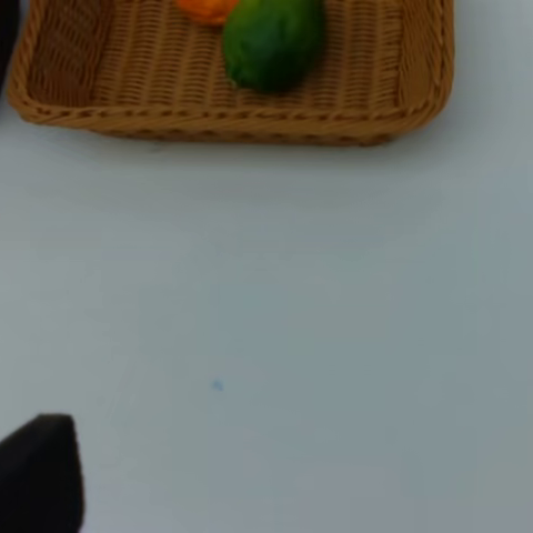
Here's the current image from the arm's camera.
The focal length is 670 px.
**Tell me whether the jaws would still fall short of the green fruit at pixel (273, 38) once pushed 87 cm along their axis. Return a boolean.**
False

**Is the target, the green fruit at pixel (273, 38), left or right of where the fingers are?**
For alignment with the green fruit at pixel (273, 38), the direction of travel is left.

